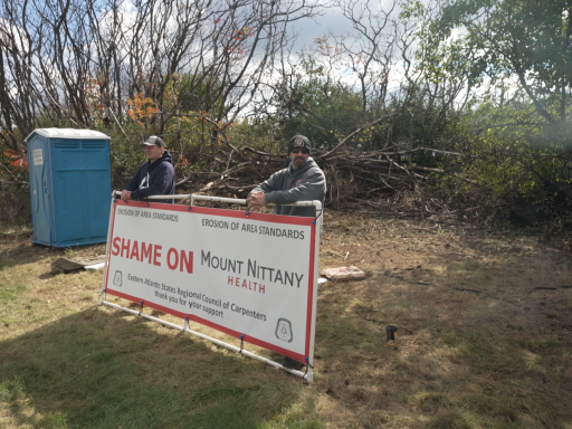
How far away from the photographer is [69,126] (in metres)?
14.0

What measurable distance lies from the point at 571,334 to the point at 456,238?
438 cm

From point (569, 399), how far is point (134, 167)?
11.0 m

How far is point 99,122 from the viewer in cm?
1384

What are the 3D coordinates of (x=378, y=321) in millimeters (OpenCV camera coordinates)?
(975, 1135, 4972)

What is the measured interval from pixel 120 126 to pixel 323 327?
9901mm

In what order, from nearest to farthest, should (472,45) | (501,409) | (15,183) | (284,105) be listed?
(501,409)
(472,45)
(15,183)
(284,105)

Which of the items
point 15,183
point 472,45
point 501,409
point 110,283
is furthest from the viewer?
point 15,183

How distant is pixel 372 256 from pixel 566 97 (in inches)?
167

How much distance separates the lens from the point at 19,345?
14.3 feet

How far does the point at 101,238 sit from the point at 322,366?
6.55 m

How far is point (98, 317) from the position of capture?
16.7 ft

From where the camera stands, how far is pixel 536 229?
9.20m

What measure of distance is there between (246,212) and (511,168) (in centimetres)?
733

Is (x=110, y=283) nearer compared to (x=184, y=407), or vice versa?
(x=184, y=407)

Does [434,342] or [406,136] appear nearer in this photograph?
[434,342]

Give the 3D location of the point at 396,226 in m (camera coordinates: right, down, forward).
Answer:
(2.30, 0.25, 9.85)

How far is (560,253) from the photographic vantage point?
786cm

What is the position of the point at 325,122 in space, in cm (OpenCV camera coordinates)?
(124, -291, 1465)

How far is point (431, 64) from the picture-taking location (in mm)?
9462

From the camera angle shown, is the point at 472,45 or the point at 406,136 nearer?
the point at 472,45

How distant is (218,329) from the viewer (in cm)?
411

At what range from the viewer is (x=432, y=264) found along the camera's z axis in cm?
722
